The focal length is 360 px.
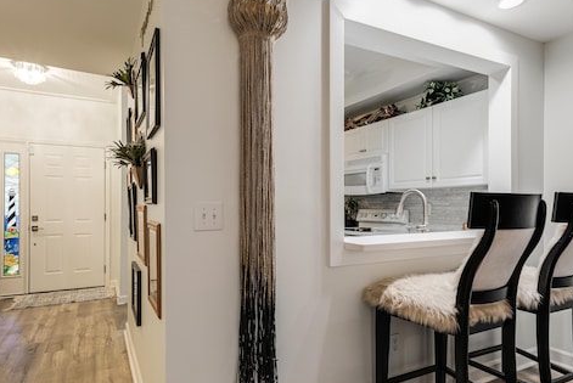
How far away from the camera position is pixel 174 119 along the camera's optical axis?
1.45 m

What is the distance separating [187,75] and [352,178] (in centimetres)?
317

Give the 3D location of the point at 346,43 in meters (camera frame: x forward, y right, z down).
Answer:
(2.12, 0.33, -0.84)

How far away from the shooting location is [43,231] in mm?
4733

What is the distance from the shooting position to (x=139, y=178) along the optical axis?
2.04 metres

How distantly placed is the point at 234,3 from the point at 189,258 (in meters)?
1.08

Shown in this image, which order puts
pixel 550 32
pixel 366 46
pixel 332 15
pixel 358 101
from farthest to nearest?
pixel 358 101, pixel 550 32, pixel 366 46, pixel 332 15

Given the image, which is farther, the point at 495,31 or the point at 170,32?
the point at 495,31

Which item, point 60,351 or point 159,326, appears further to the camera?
point 60,351

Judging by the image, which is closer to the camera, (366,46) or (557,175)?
(366,46)

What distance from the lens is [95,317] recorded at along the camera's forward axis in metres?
3.72

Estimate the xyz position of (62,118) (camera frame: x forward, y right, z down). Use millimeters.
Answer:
(4908, -3108, -1008)

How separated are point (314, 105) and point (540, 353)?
1.66m

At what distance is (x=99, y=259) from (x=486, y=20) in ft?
16.9

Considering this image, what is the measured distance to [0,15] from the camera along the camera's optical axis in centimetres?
223

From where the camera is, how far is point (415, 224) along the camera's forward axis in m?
3.94

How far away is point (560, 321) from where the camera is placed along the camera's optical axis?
107 inches

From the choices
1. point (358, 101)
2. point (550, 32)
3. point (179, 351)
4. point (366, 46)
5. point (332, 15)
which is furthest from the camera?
point (358, 101)

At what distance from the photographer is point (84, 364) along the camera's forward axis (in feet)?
8.58

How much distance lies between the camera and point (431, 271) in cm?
220

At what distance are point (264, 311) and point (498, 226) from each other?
102 centimetres

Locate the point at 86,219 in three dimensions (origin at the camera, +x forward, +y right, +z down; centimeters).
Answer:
(500, -284, 40)

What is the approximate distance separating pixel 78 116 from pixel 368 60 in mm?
3997
